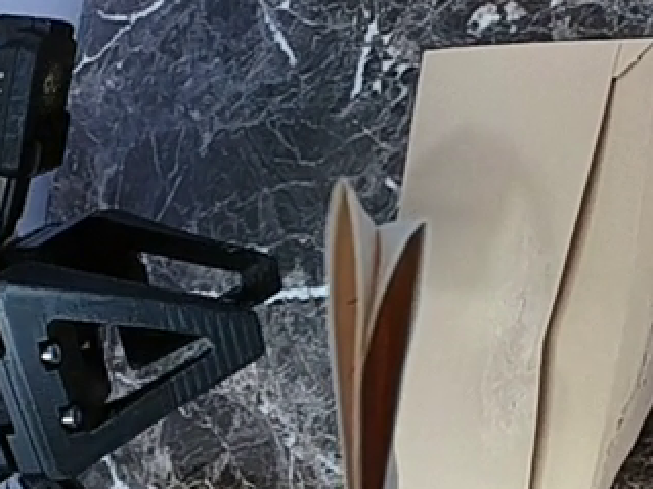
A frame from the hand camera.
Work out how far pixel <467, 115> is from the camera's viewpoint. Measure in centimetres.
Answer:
About 27.5 centimetres.
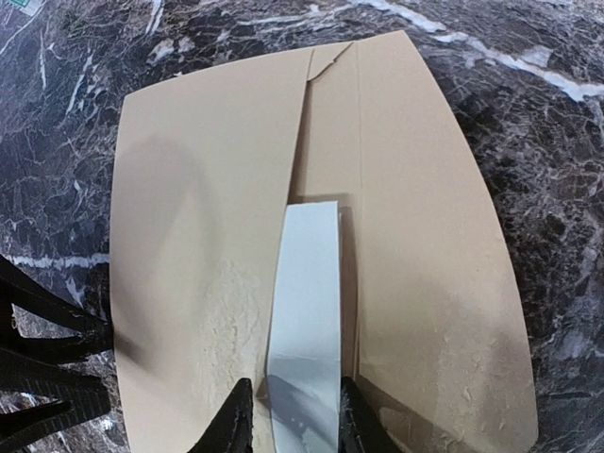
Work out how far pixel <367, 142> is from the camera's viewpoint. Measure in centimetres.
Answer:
About 9.5 centimetres.
